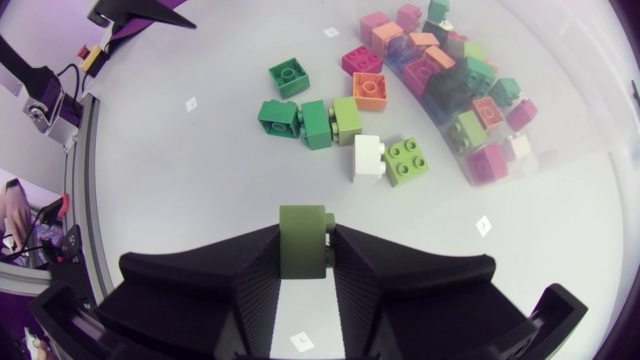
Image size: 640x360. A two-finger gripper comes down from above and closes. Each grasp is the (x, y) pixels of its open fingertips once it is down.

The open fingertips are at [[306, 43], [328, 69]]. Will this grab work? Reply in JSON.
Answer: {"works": false, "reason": "misses"}

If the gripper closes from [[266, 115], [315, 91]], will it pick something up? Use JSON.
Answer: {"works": false, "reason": "blocked"}

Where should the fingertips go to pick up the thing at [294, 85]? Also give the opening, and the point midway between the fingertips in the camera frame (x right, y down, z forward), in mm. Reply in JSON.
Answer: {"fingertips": [[267, 93], [313, 72]], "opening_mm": 54, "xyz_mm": [-22, -90, 228]}

